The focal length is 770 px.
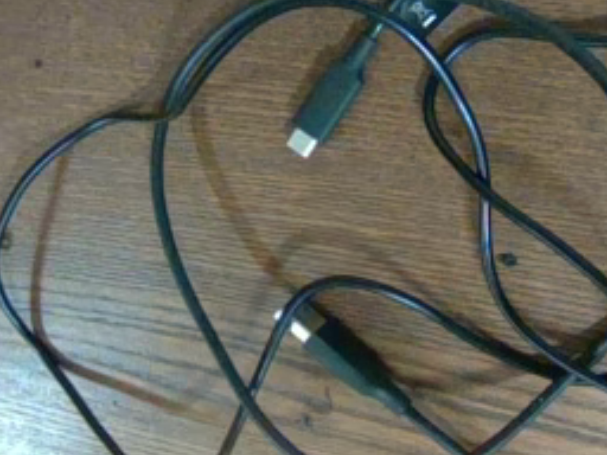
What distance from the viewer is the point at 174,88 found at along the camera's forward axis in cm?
25.2

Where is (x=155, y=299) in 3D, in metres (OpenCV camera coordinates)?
(-0.050, 0.025, 0.271)

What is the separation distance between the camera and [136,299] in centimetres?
27.4

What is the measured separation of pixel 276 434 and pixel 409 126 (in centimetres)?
11.1

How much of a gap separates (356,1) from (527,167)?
6.9cm

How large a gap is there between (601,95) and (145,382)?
0.18 meters

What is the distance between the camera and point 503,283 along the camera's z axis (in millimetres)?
224

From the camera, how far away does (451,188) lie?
226mm

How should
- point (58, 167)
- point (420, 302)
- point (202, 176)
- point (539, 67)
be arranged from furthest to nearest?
point (58, 167) → point (202, 176) → point (420, 302) → point (539, 67)

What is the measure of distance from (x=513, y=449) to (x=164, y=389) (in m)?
0.12

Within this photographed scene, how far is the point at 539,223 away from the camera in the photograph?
0.22 metres

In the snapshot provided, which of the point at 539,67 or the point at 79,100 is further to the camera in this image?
the point at 79,100

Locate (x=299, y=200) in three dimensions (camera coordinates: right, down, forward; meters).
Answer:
(-0.001, -0.008, 0.245)

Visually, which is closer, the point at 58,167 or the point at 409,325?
the point at 409,325

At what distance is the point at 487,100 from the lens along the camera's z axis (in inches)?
8.58

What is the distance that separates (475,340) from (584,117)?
0.07 metres

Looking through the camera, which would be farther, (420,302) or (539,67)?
(420,302)

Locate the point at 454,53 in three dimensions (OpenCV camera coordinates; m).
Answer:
(0.043, -0.050, 0.219)

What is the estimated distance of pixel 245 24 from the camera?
0.24m

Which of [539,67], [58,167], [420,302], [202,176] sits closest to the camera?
[539,67]

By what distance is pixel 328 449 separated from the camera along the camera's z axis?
0.26m

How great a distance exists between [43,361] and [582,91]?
0.691 ft

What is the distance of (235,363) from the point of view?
263 millimetres
